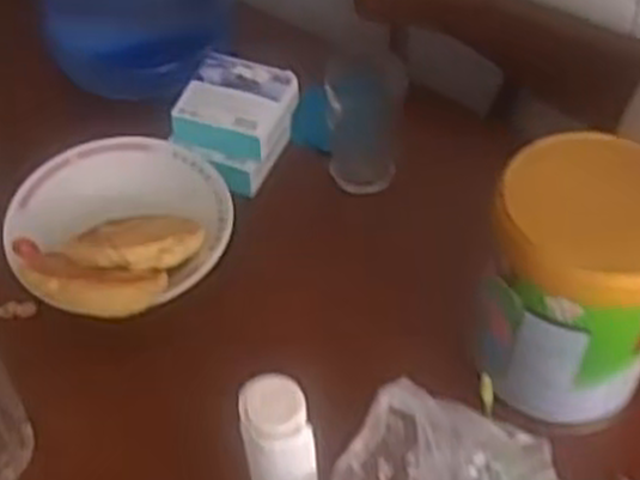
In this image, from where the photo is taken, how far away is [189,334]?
0.794 metres

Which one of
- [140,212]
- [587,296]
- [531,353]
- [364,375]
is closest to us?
[587,296]

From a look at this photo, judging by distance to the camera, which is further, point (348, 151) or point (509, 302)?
point (348, 151)

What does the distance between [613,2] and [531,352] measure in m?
0.442

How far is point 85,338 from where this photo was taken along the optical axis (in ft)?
2.581

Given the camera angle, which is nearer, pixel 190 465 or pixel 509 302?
pixel 509 302

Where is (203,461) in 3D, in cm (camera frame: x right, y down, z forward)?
(-9.2, 17.5, 76.1)

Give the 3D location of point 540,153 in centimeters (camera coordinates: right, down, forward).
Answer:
(14.6, -5.8, 65.5)

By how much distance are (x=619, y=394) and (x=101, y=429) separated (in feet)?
1.313

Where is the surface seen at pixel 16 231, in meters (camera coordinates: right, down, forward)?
(-0.275, -0.007, 0.847)

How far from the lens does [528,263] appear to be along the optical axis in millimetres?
652

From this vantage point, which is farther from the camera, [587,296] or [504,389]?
[504,389]

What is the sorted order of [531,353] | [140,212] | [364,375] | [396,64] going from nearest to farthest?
[531,353], [364,375], [140,212], [396,64]

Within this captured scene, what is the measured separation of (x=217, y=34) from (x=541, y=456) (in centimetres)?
66.2

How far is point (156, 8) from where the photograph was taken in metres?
0.995

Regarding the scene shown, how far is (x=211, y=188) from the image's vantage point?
88.8cm

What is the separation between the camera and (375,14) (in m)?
1.068

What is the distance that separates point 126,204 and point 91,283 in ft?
0.389

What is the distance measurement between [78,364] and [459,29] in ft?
1.834

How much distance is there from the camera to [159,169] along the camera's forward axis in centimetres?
90.8

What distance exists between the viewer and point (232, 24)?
1.129 m

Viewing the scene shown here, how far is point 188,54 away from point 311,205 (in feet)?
0.892

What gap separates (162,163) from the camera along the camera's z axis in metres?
0.913
